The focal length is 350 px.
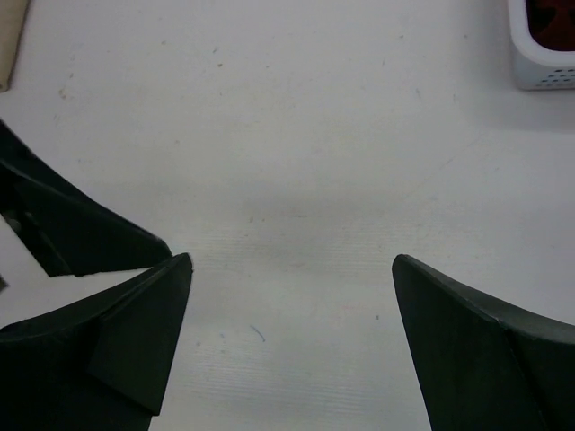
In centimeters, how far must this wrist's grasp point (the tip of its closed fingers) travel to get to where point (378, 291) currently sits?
26.2

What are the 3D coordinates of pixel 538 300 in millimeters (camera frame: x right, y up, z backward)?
(246, -80, -352)

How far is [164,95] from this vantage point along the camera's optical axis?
1.670 ft

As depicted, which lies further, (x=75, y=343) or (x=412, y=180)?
(x=412, y=180)

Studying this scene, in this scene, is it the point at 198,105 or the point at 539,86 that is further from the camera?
the point at 198,105

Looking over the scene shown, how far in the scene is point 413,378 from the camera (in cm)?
36.1

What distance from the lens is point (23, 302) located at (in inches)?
19.05

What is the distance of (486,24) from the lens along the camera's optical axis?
428mm

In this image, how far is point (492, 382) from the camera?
0.251 feet

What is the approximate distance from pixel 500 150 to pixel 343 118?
0.603 ft

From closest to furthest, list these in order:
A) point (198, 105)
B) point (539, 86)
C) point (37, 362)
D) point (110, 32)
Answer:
point (37, 362), point (539, 86), point (198, 105), point (110, 32)

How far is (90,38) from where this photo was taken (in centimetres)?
56.8

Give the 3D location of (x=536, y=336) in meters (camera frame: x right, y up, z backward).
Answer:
(0.046, -0.022, -0.066)

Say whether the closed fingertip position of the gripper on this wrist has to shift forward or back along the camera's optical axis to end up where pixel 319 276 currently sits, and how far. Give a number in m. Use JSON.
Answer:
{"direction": "forward", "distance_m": 0.255}

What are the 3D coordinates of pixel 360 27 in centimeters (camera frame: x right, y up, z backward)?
(8.7, 25.7, -46.5)

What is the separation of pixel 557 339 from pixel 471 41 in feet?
1.540

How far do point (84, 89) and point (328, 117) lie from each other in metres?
0.393

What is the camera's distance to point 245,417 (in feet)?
1.275

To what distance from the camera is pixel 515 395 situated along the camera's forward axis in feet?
0.226

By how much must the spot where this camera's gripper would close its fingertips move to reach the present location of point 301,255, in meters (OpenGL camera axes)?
(0.009, -0.022, -0.265)

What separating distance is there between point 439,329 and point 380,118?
1.207ft

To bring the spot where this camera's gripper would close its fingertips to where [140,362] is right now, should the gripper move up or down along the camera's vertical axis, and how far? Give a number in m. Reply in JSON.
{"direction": "down", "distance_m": 0.023}

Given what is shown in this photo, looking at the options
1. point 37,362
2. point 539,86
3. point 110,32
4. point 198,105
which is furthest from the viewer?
point 110,32

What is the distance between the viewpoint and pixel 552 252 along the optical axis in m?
0.359

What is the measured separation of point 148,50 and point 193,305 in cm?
39.2

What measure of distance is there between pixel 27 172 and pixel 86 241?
41mm

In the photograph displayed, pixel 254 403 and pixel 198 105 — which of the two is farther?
pixel 198 105
